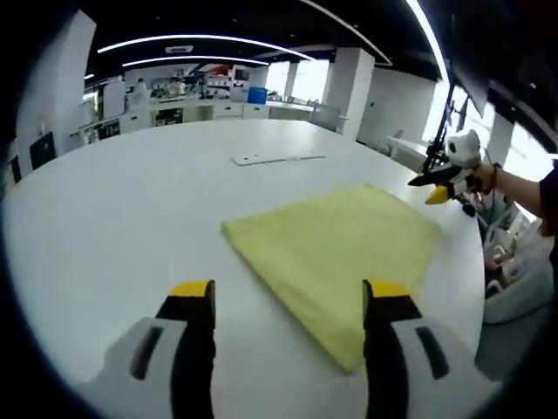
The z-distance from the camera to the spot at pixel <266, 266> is 19 cm.
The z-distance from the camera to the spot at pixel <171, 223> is 22 cm.
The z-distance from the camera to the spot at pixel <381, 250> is 24 cm.
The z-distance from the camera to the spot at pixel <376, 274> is 20 cm.
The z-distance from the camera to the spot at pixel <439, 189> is 26 cm.
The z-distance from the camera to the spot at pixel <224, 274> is 17 cm.
